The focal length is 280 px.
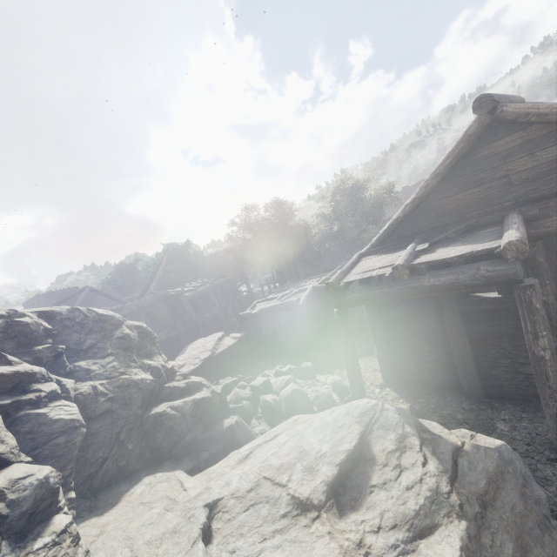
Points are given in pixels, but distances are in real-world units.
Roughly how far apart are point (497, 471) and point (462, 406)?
350 centimetres

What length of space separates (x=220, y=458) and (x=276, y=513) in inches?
145

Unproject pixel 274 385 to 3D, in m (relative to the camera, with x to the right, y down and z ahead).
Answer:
(-0.15, 4.00, 10.45)

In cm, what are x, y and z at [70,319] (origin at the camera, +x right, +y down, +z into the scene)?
(-528, 105, 705)

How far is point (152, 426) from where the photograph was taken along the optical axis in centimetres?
695

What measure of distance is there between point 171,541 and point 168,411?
142 inches

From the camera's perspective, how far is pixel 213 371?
15859 millimetres

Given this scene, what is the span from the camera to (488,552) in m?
4.12

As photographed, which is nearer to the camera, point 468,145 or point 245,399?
point 468,145

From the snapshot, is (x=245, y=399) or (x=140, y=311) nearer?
(x=245, y=399)

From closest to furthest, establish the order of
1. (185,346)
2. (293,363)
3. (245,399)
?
(245,399) < (293,363) < (185,346)

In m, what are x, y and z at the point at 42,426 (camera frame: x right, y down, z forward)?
(-3.28, 2.06, 3.87)

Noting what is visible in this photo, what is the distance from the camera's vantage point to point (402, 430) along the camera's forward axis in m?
5.82

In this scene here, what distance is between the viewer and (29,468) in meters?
2.92

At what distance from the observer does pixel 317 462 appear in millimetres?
5395

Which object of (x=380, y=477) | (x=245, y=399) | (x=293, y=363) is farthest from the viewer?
(x=293, y=363)

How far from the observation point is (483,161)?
7.10 metres

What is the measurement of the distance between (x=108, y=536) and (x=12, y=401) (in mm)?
2407

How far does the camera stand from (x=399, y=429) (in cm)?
585

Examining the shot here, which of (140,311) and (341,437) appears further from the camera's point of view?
(140,311)

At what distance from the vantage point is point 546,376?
548cm

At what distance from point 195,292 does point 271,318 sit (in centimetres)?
957

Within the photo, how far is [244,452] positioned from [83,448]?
10.8 feet
